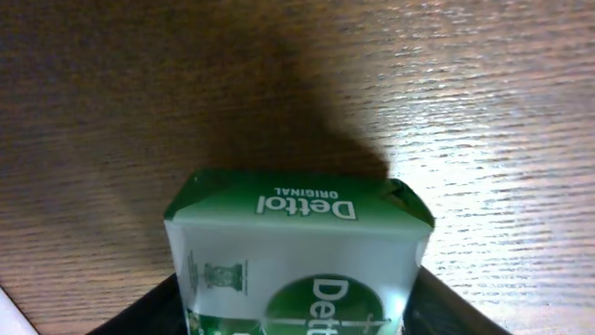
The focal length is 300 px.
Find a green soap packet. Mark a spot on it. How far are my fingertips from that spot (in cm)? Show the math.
Where the fingertips would meet: at (294, 277), depth ~ 9.5 cm
Green soap packet: at (298, 245), depth ~ 6.0 cm
Forward = object depth - fingertip depth = 6.0 - 9.5 = -3.5 cm
Right of the fingertips ~ 0.1 cm
Down from the fingertips ~ -1.9 cm
Distance = sqrt(forward**2 + right**2 + down**2) = sqrt((-3.5)**2 + 0.1**2 + (-1.9)**2) = 4.0 cm
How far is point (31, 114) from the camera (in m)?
0.074
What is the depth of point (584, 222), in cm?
9.3
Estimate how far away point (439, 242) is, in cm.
9.5
